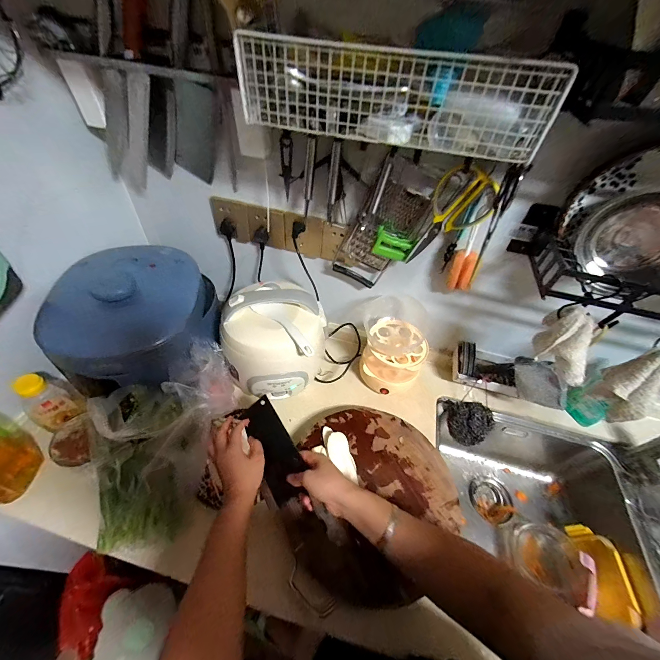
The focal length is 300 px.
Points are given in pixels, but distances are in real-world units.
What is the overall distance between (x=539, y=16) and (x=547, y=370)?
1.752 feet

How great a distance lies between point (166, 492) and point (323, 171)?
621 millimetres

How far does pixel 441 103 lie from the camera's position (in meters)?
0.32

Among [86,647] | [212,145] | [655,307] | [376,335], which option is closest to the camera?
[655,307]

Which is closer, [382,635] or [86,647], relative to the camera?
[382,635]

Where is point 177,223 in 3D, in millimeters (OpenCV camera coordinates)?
(-374, -261, 731)

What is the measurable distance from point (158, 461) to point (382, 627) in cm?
42.4

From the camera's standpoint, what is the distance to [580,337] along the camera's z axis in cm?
44.7

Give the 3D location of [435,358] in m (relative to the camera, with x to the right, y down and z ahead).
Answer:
(0.274, 0.075, 0.779)

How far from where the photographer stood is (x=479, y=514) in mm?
751

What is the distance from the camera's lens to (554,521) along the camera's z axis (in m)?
0.75

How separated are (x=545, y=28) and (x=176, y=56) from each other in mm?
526

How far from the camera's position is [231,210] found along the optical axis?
2.152 feet

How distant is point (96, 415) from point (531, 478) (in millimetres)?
992

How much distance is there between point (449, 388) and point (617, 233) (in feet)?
1.44

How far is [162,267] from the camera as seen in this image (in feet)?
2.05

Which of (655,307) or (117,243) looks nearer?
(655,307)

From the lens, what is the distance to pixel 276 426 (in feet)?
1.85

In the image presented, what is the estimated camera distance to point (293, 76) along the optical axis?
0.34 meters

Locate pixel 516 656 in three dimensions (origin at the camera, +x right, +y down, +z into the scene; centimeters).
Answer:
(19.3, 33.8, 30.9)

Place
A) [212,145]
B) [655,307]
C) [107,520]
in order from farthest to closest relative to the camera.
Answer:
[212,145], [107,520], [655,307]

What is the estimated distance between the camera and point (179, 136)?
0.58 m

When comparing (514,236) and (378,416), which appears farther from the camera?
(378,416)
